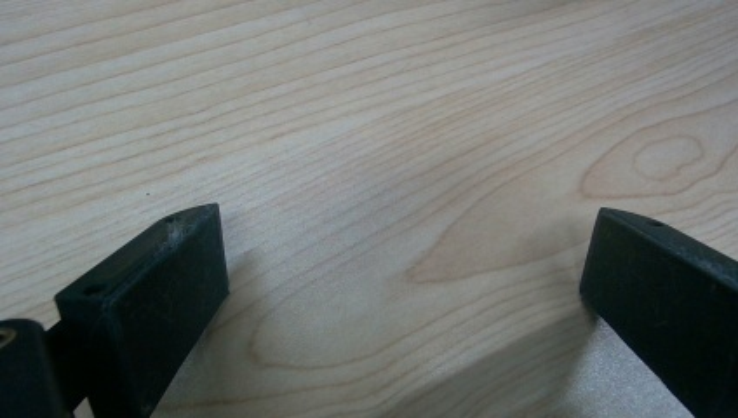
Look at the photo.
<question>Report the depth value at the spot at x=364, y=98. (in mm) Roughly is fine. Just the number.</question>
<answer>125</answer>
<question>Find the depth of the spot at x=159, y=314. (in mm) Roughly is fine. Just the number.</question>
<answer>65</answer>
<question>distance from camera to the spot at x=188, y=312, in mm? Roughly is fine. Just the number.</question>
<answer>73</answer>
<question>How much is the distance from the spot at x=159, y=314 to the spot at x=33, y=230, in mm? Roughly is fine. Just the number.</question>
<answer>70</answer>
<question>So how far is the spot at x=583, y=213 from the spot at x=469, y=241, in mm? Roughly is fine. Just the number.</question>
<answer>35</answer>
